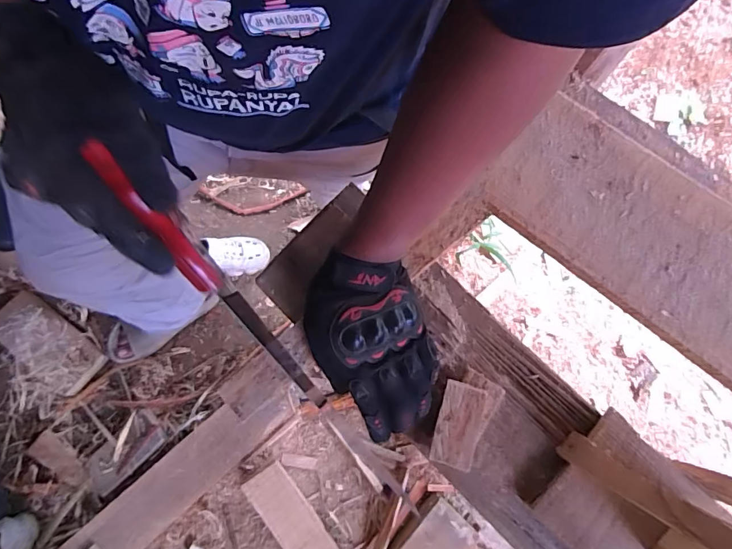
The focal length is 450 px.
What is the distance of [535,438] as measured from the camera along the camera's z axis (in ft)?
1.533

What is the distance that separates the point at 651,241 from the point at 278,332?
0.873 m

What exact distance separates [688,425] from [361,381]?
132.1 centimetres

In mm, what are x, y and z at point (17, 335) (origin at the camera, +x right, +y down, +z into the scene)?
(-821, 140, 1071)

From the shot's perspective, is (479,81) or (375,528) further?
(375,528)

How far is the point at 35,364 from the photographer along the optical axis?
1.062 meters

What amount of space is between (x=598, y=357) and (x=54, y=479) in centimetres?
141.8

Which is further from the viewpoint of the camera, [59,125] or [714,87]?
[714,87]

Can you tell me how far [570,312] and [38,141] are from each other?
1.453 metres

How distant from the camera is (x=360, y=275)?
1.328 ft

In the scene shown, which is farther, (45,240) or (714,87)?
(714,87)

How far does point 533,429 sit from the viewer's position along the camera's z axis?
1.528 ft

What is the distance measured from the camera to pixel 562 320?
1391mm

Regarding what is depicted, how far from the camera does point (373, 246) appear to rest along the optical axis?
1.240ft

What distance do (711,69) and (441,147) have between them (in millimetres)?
2131

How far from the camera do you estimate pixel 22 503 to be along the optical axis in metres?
1.035

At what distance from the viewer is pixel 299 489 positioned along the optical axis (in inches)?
42.12

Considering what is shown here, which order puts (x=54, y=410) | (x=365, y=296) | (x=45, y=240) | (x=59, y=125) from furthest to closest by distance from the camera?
(x=54, y=410), (x=45, y=240), (x=365, y=296), (x=59, y=125)

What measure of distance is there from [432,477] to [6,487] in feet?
3.154

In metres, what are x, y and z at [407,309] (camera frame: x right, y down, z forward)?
(0.039, 0.031, 0.425)

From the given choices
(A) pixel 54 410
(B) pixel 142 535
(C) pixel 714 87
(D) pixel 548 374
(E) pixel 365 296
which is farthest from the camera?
(C) pixel 714 87

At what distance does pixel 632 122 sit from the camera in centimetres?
54.1

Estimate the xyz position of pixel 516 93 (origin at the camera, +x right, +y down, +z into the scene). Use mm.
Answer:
(93, -112, 275)
